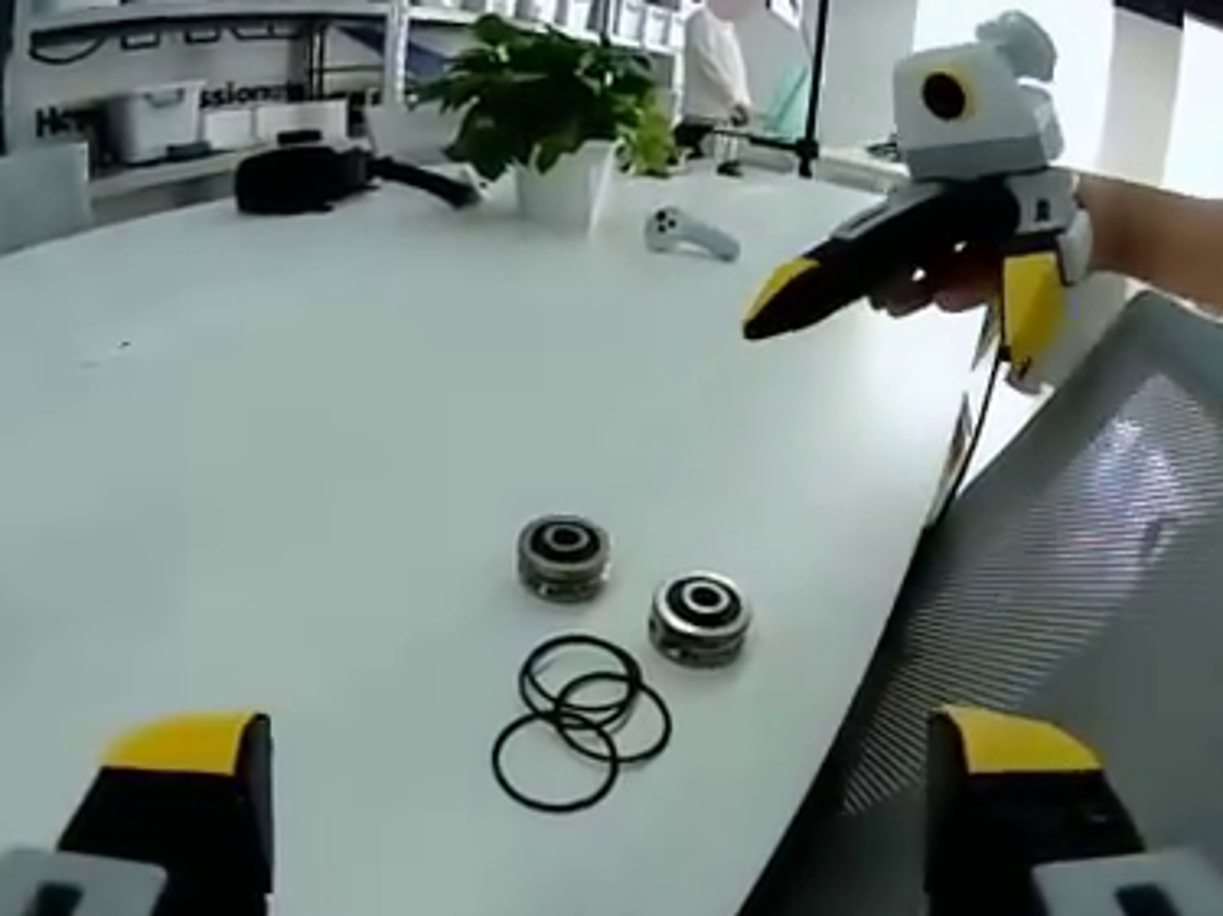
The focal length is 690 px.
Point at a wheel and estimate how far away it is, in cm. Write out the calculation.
Location: (565, 555)
Edges: (516, 559), (608, 559)
Apparent size = 608 - 516 = 92 px
Physical size ≈ 4.0 cm
Depth = focal length × physical size / apparent size = 690 × 4.0 / 92 = 30.0 cm
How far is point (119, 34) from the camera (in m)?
1.760
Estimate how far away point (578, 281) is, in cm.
71.9
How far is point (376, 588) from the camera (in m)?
0.285
